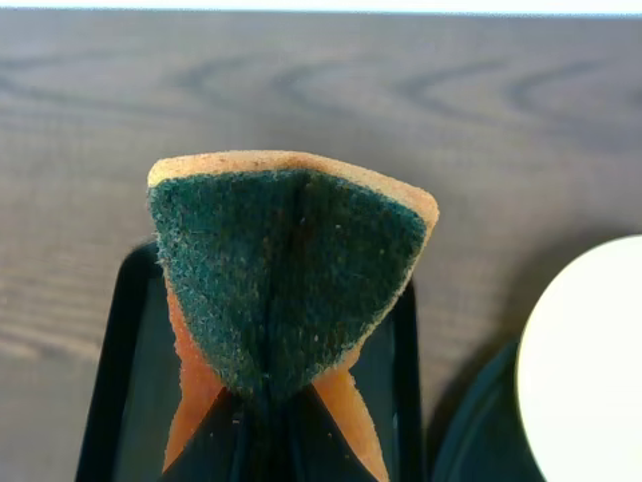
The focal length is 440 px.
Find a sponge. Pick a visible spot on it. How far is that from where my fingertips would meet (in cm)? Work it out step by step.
Where the fingertips would meet: at (262, 396), depth: about 9.5 cm
Sponge: at (294, 232), depth: about 7.7 cm
Forward = object depth - fingertip depth = 7.7 - 9.5 = -1.8 cm
Right of the fingertips: about 0.6 cm
Down from the fingertips: about -3.5 cm
Total distance = sqrt(forward^2 + right^2 + down^2) = sqrt((-1.8)^2 + 0.6^2 + (-3.5)^2) = 4.0 cm
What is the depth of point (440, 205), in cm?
33.4
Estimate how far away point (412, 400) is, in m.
0.27
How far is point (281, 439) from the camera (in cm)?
8.1
